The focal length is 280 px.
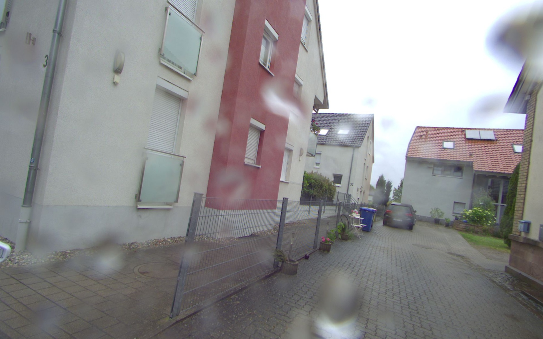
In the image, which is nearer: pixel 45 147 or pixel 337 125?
pixel 45 147

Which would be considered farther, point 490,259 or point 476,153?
point 476,153

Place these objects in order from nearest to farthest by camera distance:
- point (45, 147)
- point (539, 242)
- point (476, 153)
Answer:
1. point (45, 147)
2. point (539, 242)
3. point (476, 153)

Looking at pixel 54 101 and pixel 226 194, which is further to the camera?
pixel 226 194

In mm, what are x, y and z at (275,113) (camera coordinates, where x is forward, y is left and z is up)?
(9144, -86, 1988)

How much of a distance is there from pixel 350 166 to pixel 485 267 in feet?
53.6

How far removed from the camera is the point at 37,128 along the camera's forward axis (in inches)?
165

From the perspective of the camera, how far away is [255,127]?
8224mm

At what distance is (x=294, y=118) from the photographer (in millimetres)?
11817

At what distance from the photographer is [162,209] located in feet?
19.8

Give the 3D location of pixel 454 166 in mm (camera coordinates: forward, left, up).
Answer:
(25775, -16757, 917)

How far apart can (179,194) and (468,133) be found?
1239 inches

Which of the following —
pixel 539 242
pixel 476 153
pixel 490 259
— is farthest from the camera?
pixel 476 153

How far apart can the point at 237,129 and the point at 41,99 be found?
4.04 metres

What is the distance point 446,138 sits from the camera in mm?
28622

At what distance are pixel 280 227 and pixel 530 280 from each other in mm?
7298

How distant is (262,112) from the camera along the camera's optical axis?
27.6ft

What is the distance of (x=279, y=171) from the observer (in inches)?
390

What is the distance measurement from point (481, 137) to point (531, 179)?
23.6 m

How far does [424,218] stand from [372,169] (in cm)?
885

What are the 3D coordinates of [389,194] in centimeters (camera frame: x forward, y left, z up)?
(3541, -1478, -213)

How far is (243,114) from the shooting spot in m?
7.51

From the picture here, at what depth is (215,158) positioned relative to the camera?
7301 mm
